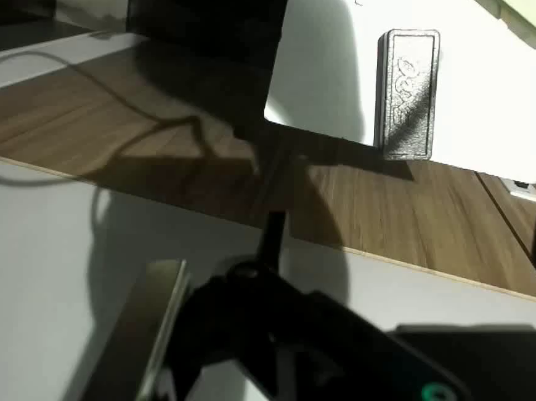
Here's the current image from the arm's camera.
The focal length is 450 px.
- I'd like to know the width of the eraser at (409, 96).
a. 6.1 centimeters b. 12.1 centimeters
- a. 6.1 centimeters
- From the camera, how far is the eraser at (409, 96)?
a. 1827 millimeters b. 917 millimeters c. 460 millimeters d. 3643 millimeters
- c. 460 millimeters
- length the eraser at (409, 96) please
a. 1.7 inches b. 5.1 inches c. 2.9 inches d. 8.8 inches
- b. 5.1 inches
